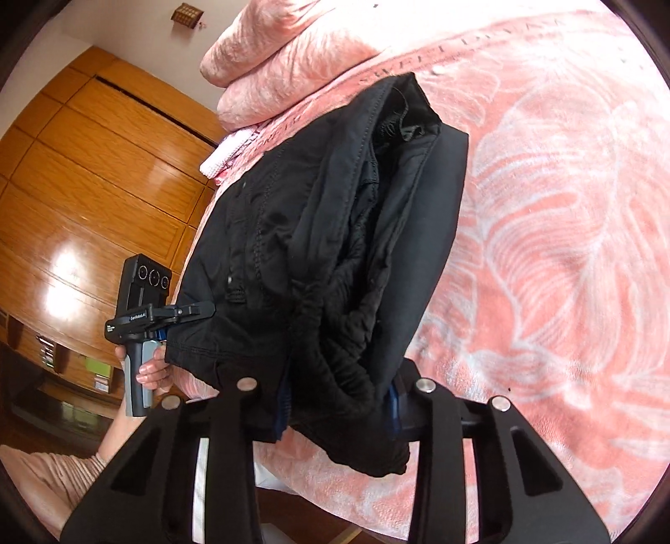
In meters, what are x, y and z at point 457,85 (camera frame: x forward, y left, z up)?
(0.219, -0.145, 0.226)

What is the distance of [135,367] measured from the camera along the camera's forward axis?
254mm

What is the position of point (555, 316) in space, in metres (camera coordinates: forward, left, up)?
(0.105, -0.124, -0.024)

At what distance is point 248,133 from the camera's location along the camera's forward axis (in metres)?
0.749

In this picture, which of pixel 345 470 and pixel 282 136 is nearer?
pixel 345 470

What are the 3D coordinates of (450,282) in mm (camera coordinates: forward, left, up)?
(163, -78, -5)

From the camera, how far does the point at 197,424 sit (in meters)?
0.064

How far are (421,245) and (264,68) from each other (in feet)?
2.439

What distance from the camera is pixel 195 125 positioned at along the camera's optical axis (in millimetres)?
1765

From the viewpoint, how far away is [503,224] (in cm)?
14.7

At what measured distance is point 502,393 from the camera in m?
0.111

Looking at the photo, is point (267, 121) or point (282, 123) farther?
point (267, 121)

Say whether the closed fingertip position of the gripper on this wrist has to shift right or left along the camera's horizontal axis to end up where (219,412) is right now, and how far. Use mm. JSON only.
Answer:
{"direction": "left", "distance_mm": 36}

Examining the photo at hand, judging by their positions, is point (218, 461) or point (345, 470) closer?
point (218, 461)

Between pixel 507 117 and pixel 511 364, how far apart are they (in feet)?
0.688

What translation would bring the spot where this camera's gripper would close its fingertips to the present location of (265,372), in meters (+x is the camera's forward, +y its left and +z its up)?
(-0.043, 0.027, 0.001)

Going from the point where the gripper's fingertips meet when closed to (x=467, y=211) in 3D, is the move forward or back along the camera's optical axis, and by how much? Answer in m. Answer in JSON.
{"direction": "forward", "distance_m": 0.041}

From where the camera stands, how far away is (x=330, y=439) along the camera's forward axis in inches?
3.96

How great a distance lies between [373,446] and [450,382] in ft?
0.225

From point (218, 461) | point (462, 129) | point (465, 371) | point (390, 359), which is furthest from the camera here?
point (462, 129)

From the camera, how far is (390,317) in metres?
0.103

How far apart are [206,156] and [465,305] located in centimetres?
234.3

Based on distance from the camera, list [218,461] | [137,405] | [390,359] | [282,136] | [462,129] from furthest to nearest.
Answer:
[282,136], [137,405], [462,129], [390,359], [218,461]

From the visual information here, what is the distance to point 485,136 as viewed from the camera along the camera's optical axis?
17.7 cm

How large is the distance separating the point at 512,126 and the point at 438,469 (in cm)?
24.9

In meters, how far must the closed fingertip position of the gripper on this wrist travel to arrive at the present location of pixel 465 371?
0.079

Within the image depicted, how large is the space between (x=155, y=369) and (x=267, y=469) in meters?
0.200
